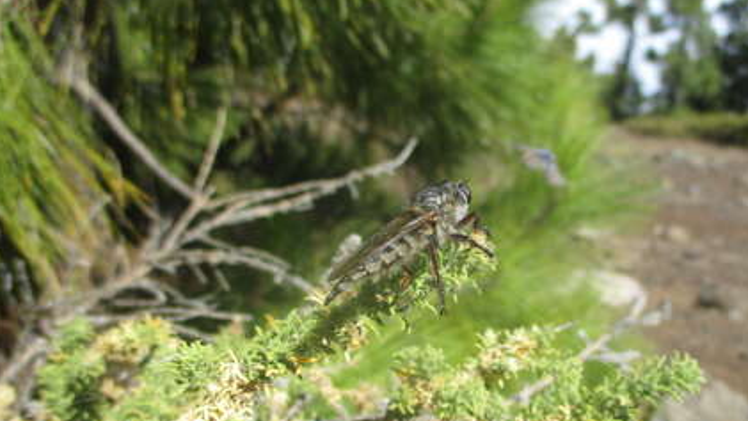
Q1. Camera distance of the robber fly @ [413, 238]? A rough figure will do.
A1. around 12 cm

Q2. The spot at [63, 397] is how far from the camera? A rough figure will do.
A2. around 15 cm

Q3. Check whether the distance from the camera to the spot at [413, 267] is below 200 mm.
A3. yes

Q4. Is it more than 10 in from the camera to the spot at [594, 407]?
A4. no

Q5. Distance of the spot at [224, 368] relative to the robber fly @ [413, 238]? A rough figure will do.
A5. around 3 cm

